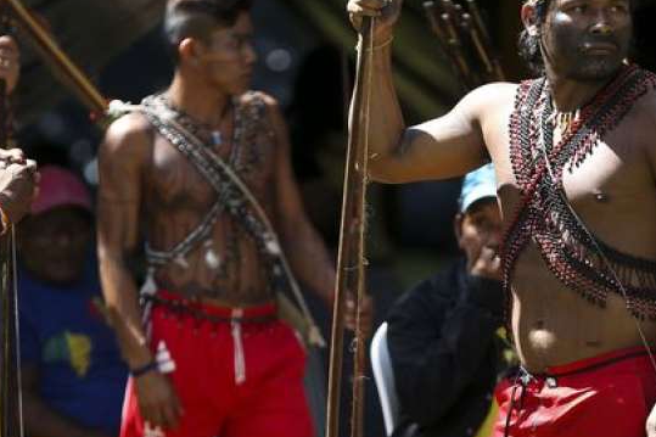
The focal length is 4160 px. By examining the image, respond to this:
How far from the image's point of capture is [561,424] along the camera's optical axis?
852 centimetres

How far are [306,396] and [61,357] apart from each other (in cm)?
116

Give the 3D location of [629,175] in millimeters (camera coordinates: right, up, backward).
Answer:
(613, 87, -8450)

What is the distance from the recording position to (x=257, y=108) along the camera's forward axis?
12.0 metres

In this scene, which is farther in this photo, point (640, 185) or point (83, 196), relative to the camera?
point (83, 196)

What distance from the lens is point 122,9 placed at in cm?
1182

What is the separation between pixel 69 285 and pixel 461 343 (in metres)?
3.04

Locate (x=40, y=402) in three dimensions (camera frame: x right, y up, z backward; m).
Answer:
(-0.88, -0.56, -12.78)

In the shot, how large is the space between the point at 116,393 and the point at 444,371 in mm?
2594

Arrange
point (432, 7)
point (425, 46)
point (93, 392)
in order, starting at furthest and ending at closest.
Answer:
1. point (425, 46)
2. point (93, 392)
3. point (432, 7)

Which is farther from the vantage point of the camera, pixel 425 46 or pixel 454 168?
pixel 425 46

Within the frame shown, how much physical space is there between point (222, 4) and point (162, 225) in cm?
65

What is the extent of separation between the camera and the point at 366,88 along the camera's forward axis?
8.52 m

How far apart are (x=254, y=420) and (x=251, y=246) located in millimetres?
498

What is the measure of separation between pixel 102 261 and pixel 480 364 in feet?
4.42

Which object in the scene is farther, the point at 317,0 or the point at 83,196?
the point at 317,0

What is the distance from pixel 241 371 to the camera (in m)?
11.6

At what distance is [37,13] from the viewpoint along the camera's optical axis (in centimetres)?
1110

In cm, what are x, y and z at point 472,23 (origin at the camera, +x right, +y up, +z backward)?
(38, 51, -1098)

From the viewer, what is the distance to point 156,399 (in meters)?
11.4

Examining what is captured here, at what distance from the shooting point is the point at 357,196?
8601 millimetres

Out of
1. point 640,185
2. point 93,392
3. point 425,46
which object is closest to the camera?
point 640,185

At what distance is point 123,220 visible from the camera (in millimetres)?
11729
